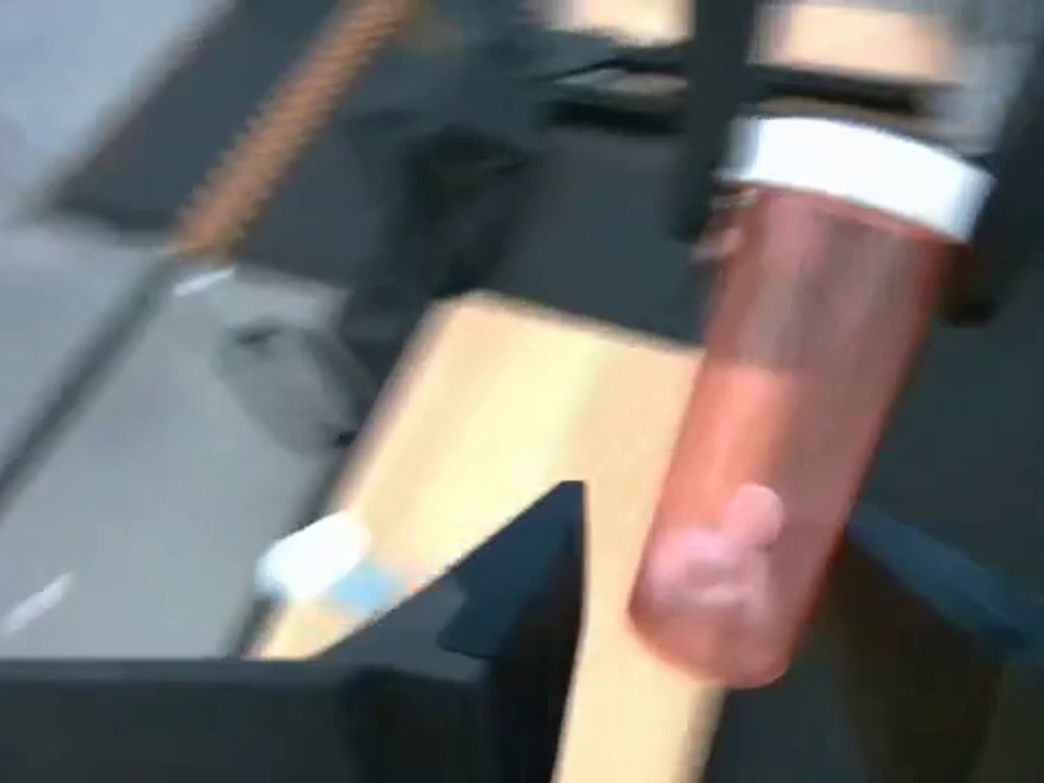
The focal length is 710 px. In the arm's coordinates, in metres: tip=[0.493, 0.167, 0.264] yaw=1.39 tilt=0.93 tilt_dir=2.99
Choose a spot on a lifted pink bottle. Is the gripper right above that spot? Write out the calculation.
Lifted pink bottle: at (779, 436)
Spot straight below the gripper: (688, 521)
Error right in the picture ≈ 0.009 m
Error up in the picture ≈ -0.004 m
Picture right, in the arm's axes = (cos(yaw), sin(yaw)) = (cos(1.39), sin(1.39)) = (0.180, 0.984)
Picture up, in the arm's axes = (-sin(yaw), cos(yaw)) = (-0.984, 0.180)
Move = error right × picture right + error up × picture up = 0.009 × (0.180, 0.984) + (-0.004) × (-0.984, 0.180) = (0.006, 0.008) m
New position = tip + move = (0.493, 0.167) + (0.006, 0.008) = (0.499, 0.175) m
Distance to move = √(0.006² + 0.008²) = 0.010 m
Lined up (within 0.02 m)? 0.010 < 0.02, so yes
